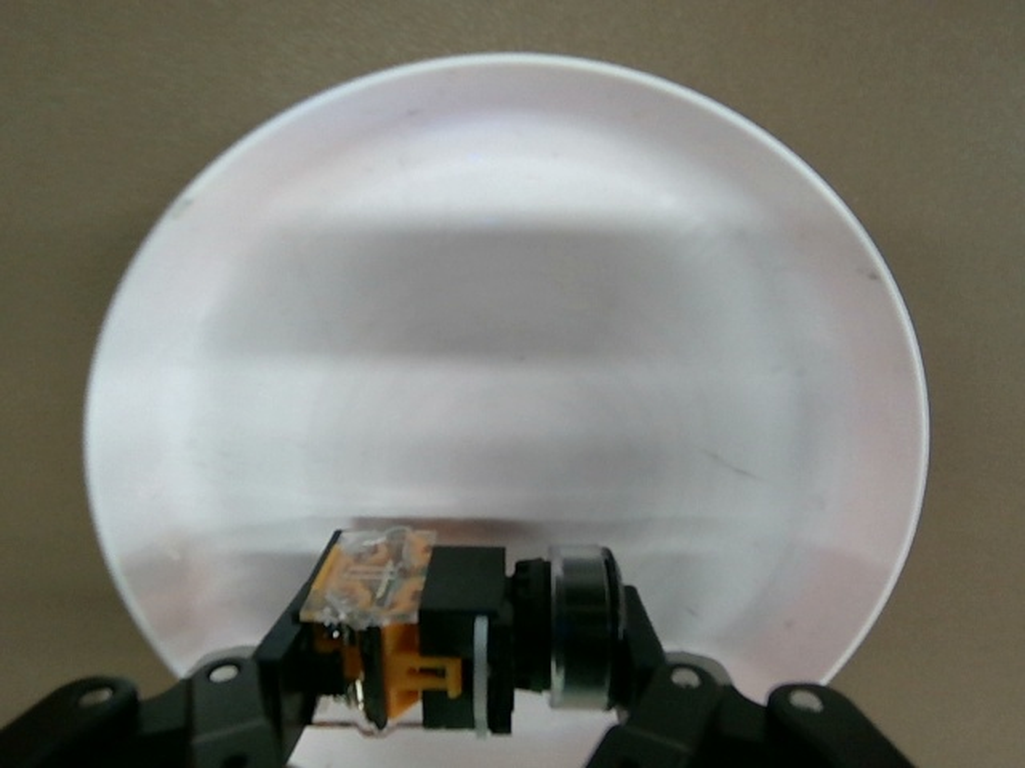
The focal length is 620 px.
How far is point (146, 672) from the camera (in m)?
0.169
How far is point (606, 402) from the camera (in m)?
0.149
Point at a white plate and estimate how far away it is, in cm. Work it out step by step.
Pixel: (524, 303)
Opposite edges: (97, 353), (923, 386)
Size in the image = sqrt((923 - 97)^2 + (386 - 353)^2) = 827 px
Actual size ≈ 17.0 cm
Distance from the camera = focal length * actual size / size in the image = 620 * 17.0 / 827 = 12.7 cm
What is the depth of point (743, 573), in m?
0.163
